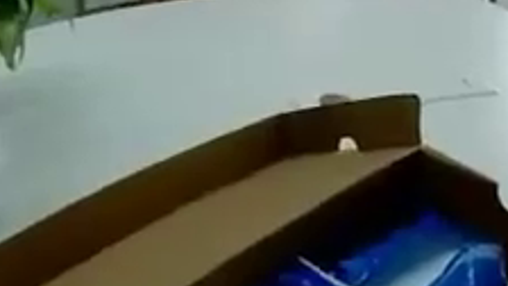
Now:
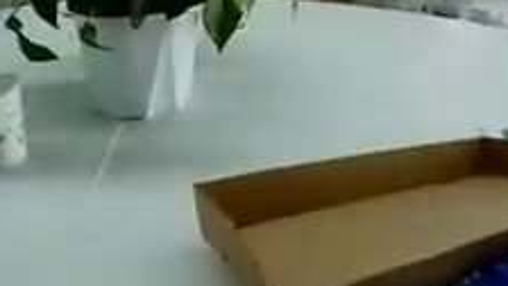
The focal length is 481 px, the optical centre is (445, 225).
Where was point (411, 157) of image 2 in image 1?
[194, 160]
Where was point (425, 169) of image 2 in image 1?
[214, 168]
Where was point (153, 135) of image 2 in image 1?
out of view
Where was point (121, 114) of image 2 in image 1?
out of view
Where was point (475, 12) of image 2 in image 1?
out of view
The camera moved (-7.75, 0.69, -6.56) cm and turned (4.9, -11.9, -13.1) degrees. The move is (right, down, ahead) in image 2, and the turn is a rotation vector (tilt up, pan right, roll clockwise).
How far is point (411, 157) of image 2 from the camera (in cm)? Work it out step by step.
Same point in image 1: (194, 160)
Lens distortion: too large to triangulate
Depth by eye ≈ 43.5 cm
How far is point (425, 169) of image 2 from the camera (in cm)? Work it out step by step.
Same point in image 1: (214, 168)
Lens distortion: too large to triangulate
Depth by eye ≈ 44.8 cm
